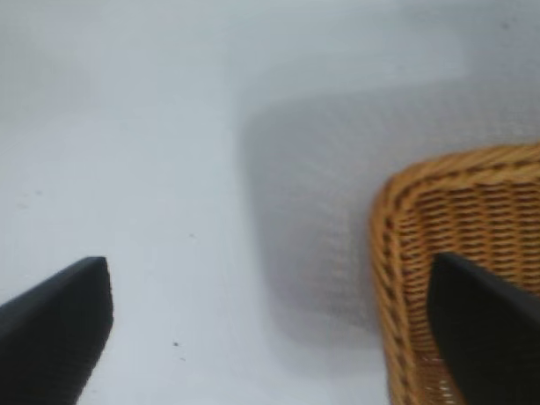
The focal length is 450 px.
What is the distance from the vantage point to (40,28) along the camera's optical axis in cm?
27.2

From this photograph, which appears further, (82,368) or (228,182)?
(228,182)

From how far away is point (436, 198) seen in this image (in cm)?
29.2

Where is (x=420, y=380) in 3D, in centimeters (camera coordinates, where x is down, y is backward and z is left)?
(12.3, -31.8, -10.4)

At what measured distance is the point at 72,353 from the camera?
103 millimetres

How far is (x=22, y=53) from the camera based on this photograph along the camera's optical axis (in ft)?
0.90

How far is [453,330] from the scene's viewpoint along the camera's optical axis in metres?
0.11

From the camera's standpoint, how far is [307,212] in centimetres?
30.4

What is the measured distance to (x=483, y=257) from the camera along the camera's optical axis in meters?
0.30

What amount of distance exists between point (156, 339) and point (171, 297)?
3.1 cm

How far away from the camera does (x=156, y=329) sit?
30.9 centimetres

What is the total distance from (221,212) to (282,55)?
0.11 metres

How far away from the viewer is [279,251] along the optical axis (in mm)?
307

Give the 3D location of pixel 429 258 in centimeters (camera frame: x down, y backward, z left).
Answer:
(3.7, -29.8, -10.4)

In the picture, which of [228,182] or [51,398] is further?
[228,182]

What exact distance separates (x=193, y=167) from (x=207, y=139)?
2.0cm

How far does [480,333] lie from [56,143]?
0.869 ft

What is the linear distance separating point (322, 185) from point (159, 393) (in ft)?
0.59

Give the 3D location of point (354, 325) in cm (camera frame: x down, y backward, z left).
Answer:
(8.5, -31.7, -5.9)

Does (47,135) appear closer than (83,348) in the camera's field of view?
No

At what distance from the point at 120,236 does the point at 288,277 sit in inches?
4.49
